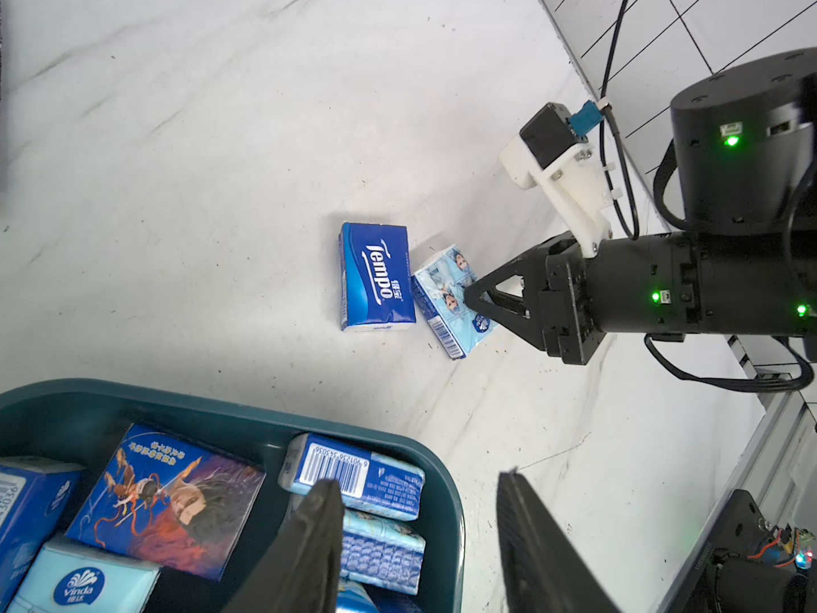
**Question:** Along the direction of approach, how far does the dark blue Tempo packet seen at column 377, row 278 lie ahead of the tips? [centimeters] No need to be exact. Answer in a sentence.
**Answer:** Only counting the approach direction, the dark blue Tempo packet seen at column 377, row 278 is forward of the fingertip plane by 18 cm.

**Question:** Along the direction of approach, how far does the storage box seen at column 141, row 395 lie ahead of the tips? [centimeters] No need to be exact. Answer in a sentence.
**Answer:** Only counting the approach direction, the storage box seen at column 141, row 395 is forward of the fingertip plane by 7 cm.

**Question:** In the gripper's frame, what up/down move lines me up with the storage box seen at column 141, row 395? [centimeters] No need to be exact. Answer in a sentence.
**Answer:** In the end effector's frame, the vertical correction needed to align with the storage box seen at column 141, row 395 is 3 cm down.

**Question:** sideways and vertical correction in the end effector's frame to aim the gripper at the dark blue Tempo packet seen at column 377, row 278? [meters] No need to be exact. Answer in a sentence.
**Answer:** To center the dark blue Tempo packet seen at column 377, row 278 on the tool axis, the gripper moves 0.02 m to the left and 0.04 m down.

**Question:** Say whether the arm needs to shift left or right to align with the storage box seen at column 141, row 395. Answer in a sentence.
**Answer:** To center on the storage box seen at column 141, row 395, the arm must translate left.

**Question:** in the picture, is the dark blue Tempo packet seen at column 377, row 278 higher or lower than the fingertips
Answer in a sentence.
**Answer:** In the picture, the dark blue Tempo packet seen at column 377, row 278 appears higher than the fingertips.

